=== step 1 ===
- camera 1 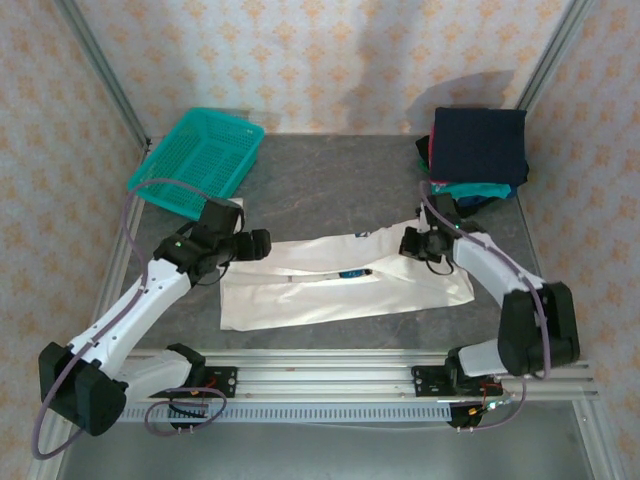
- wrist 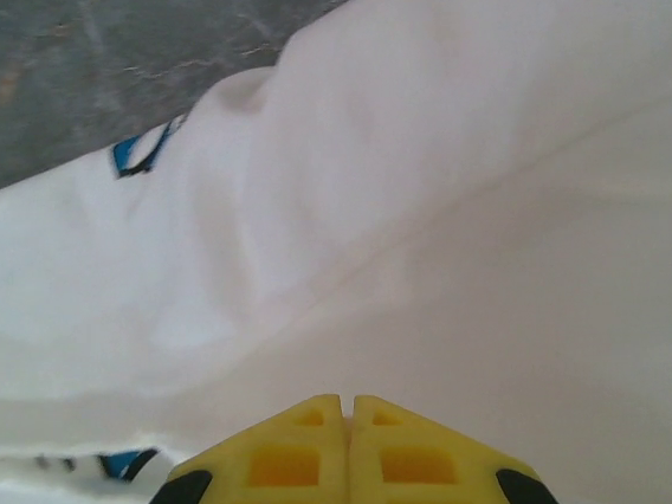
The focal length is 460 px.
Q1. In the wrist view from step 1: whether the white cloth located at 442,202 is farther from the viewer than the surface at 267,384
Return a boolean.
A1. False

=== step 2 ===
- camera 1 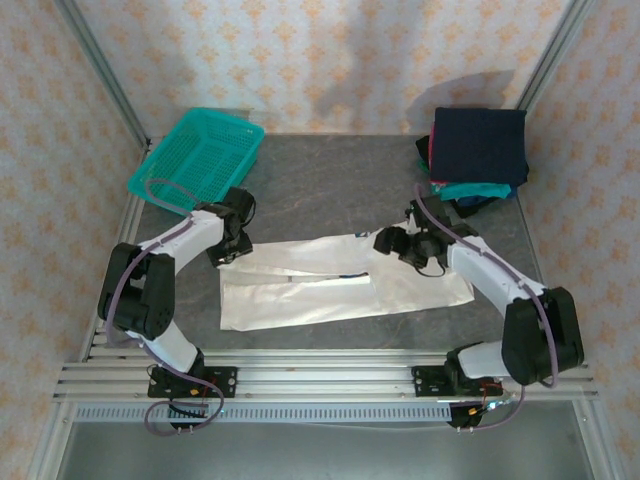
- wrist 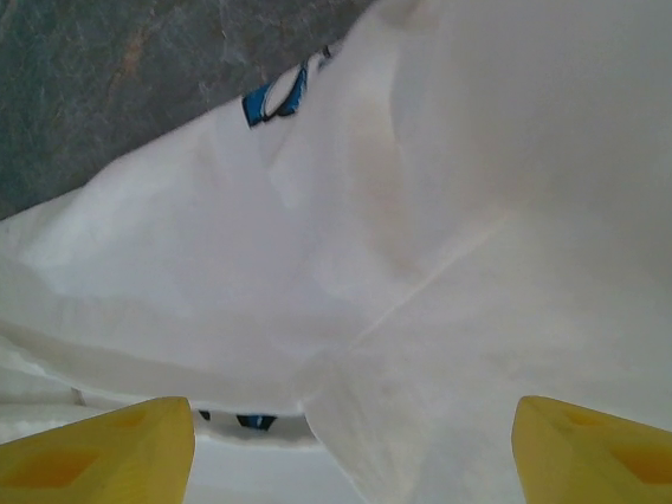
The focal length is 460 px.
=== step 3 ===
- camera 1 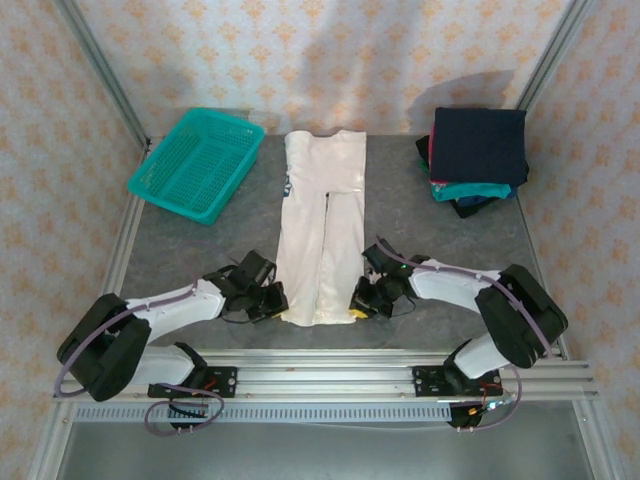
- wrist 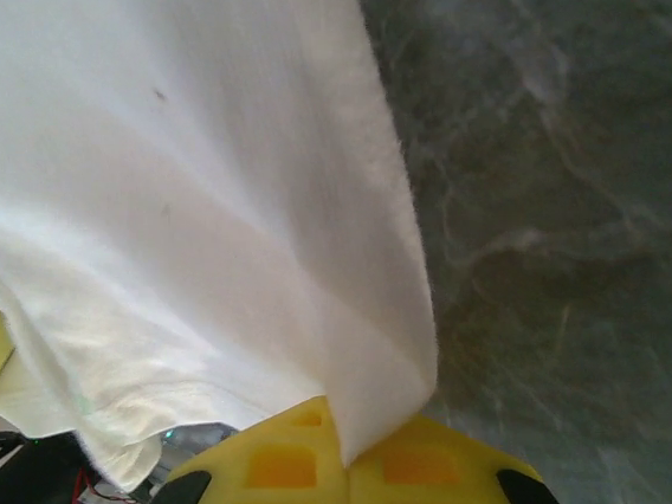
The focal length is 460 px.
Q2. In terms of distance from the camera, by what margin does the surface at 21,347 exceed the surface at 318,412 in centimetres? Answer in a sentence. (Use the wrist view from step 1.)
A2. That's about 15.5 cm.

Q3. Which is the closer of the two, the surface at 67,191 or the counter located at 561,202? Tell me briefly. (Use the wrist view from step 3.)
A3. The counter located at 561,202, I think.

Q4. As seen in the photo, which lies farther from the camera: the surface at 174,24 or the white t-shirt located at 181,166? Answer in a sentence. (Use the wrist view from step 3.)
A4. I think the white t-shirt located at 181,166.

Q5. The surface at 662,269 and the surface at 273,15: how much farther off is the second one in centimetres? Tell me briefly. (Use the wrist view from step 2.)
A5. Roughly 5.4 cm.

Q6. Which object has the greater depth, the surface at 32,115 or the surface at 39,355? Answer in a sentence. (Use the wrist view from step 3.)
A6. The surface at 39,355, it's more distant.

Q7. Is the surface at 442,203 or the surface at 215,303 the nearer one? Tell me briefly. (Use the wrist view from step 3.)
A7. Closer: the surface at 442,203

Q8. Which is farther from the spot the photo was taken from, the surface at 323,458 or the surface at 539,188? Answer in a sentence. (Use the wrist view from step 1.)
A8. The surface at 539,188 is deeper.

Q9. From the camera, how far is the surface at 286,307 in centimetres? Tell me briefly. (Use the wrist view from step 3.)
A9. Roughly 9.3 cm from the viewpoint.

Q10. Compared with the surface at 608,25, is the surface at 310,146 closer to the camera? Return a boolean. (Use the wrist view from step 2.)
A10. False

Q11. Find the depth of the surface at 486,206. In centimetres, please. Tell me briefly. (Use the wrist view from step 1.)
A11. Depth: 14.2 cm.

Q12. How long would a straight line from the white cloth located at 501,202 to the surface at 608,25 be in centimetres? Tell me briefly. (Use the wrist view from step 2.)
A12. About 5.9 cm.

